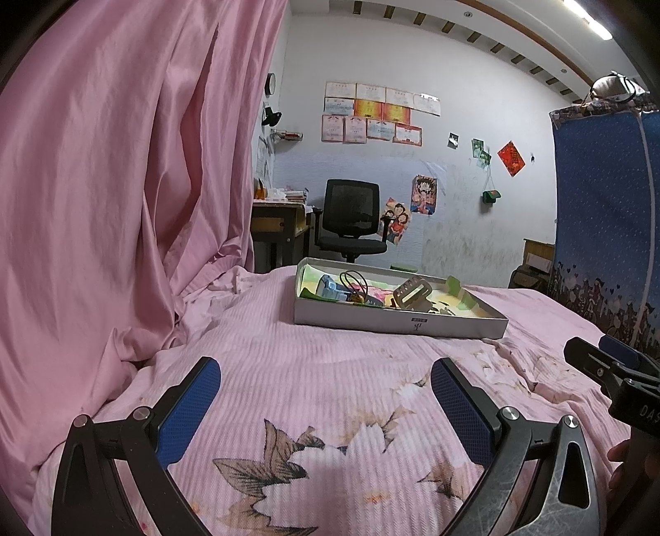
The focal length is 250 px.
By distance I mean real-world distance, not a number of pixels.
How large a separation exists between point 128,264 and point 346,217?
1.814 meters

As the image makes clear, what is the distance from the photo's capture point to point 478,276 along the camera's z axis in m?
2.325

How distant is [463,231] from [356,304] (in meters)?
2.386

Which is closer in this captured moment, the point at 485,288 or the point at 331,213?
the point at 485,288

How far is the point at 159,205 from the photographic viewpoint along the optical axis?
1.393 feet

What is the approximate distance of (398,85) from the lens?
1823 millimetres

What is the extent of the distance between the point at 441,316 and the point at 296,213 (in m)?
0.930

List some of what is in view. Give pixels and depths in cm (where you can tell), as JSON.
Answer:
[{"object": "light blue clip", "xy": [331, 287], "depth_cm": 35.4}, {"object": "shallow grey box", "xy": [396, 324], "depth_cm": 32.0}, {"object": "pink curtain", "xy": [123, 186], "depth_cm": 29.4}, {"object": "blue patterned cloth", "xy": [606, 231]}]

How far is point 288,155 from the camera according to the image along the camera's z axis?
6.719 feet

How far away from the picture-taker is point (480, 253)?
7.421ft

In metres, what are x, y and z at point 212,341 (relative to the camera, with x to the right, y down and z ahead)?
(-0.116, 0.055, 0.239)

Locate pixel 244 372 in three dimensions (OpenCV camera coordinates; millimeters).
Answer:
(-66, 69, 190)

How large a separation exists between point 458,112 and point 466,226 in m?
1.216

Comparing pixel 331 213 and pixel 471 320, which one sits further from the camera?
pixel 331 213

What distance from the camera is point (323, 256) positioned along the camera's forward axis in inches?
90.41

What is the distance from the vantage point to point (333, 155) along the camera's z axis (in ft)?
6.733

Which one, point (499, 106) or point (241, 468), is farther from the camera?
point (499, 106)

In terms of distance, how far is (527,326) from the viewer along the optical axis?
39.7cm
